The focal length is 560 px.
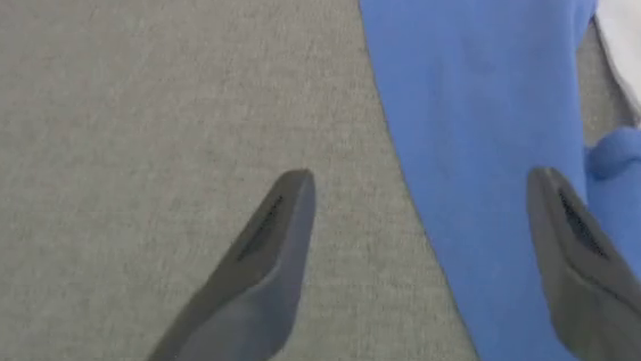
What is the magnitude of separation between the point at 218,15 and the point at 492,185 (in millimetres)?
168

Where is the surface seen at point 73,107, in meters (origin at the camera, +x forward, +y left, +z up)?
(0.261, 0.108, 0.033)

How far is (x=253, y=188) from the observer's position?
0.720 ft

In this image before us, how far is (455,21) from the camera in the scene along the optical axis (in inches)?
10.37

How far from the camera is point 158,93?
25.8 cm

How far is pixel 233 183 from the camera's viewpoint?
0.222 metres

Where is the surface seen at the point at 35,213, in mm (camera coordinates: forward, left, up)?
(227, 106, -12)

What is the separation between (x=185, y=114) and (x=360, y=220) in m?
0.095

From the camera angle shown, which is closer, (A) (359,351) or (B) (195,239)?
(A) (359,351)

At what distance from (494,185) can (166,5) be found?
20.0 cm

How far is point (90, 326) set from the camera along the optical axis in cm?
19.5

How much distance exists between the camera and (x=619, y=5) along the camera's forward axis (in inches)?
10.01

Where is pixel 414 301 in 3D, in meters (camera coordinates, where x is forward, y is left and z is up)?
(0.183, -0.031, -0.039)

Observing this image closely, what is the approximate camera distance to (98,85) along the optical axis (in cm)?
26.8

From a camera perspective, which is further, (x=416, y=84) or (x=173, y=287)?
(x=416, y=84)

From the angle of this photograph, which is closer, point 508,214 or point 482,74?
point 508,214

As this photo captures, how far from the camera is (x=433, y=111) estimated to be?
9.02 inches

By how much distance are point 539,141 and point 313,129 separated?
9.1 cm

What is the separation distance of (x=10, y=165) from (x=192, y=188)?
0.080m

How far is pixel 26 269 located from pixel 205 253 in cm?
6.3

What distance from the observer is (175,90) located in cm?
25.9
